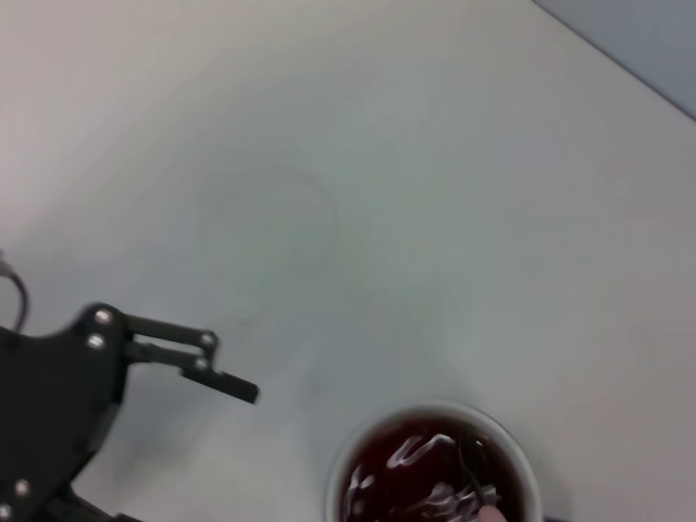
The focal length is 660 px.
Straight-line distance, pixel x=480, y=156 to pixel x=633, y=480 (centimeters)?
19.4 centimeters
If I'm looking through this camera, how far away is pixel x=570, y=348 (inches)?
13.7 inches
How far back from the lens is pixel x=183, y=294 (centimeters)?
37.7 centimeters
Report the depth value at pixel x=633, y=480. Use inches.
12.6 inches
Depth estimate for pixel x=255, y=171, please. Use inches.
16.0 inches
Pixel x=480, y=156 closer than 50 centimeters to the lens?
Yep
